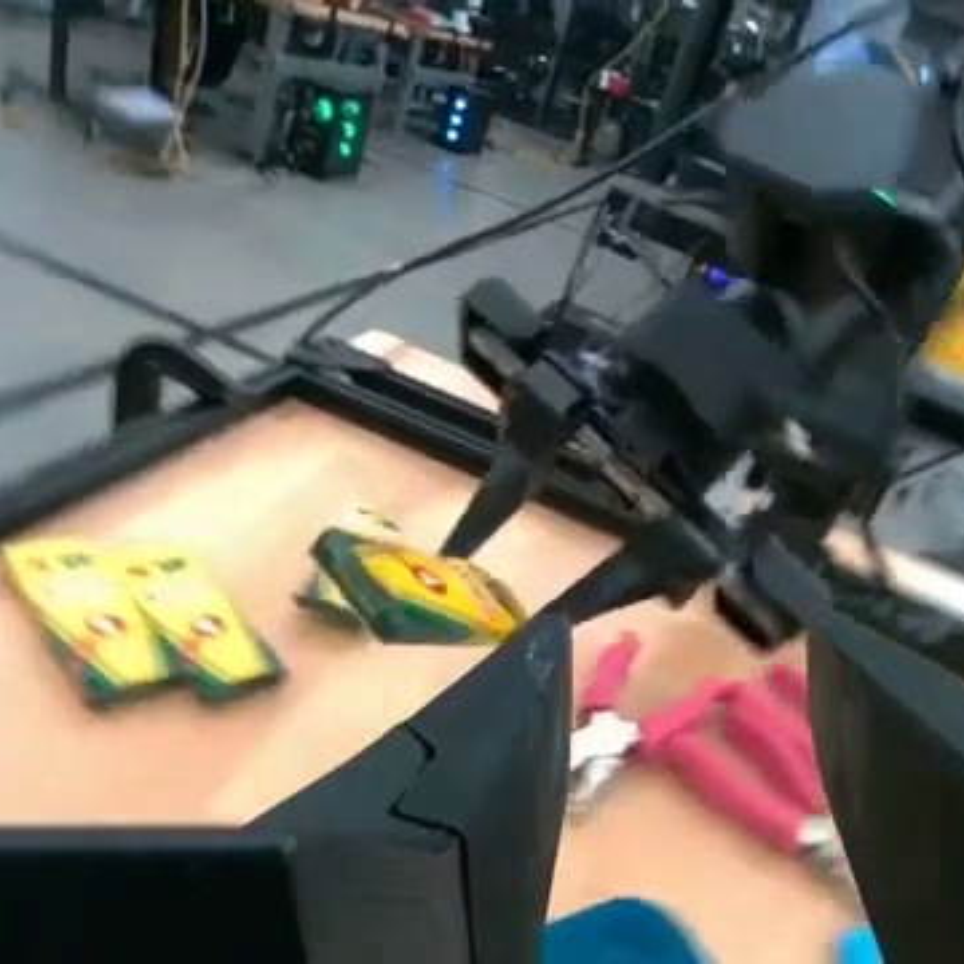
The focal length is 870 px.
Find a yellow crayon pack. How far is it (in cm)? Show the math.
Position in the image: (105, 644)
Opposite edges: (49, 640), (125, 589)
Apparent span = sqrt((125 - 49)^2 + (640 - 589)^2) = 92 px
Actual span ≈ 3.6 cm
Distance from the camera = focal length * actual span / apparent span = 870 * 3.6 / 92 = 34.0 cm
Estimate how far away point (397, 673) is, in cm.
41.5
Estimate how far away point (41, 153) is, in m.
3.472
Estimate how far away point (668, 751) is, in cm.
41.8
